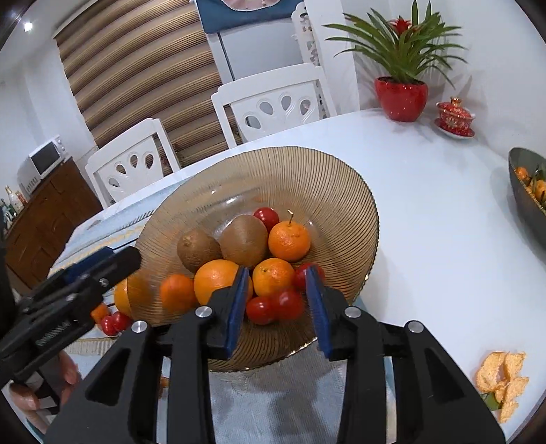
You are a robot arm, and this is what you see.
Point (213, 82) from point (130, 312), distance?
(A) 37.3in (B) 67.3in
(B)
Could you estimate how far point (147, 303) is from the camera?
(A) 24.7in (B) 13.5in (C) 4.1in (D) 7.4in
(D)
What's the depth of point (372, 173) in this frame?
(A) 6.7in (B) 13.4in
(B)
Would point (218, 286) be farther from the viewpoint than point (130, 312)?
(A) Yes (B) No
(B)
